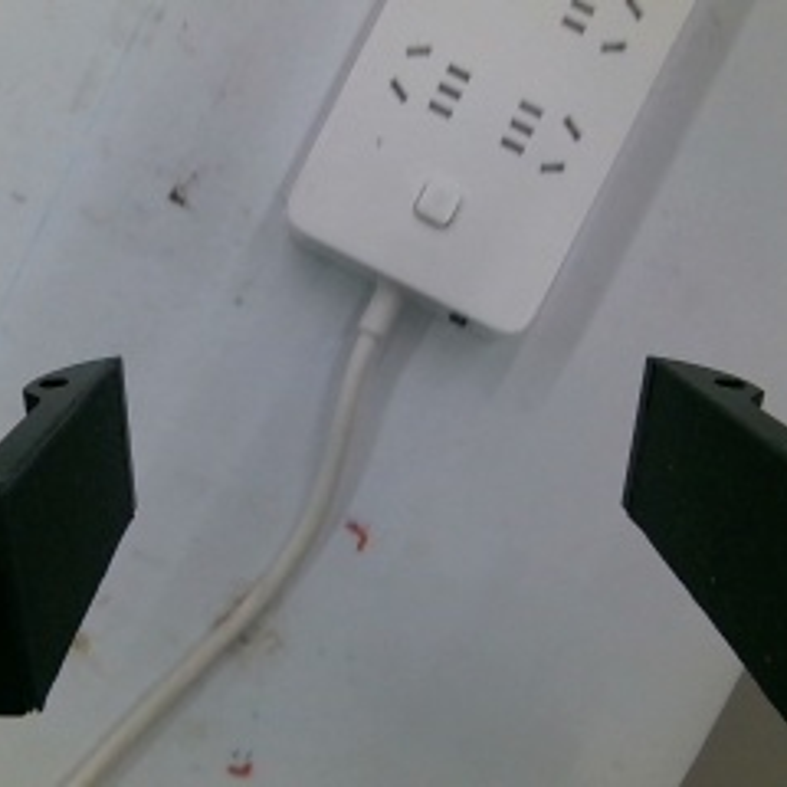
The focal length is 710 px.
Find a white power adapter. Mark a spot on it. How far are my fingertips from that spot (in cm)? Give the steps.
Where the fingertips would meet: pixel (379, 440), depth ≈ 11.4 cm
White power adapter: pixel (464, 149), depth ≈ 22.2 cm
Forward = object depth − fingertip depth = 22.2 − 11.4 = 10.8 cm
Right of the fingertips ≈ 3.6 cm
Down from the fingertips ≈ -8.4 cm
Distance = √(forward² + right² + down²) = √(10.8² + 3.6² + (-8.4)²) = 14.1 cm
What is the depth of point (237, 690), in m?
0.26
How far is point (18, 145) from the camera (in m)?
0.25
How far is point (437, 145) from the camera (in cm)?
22.2
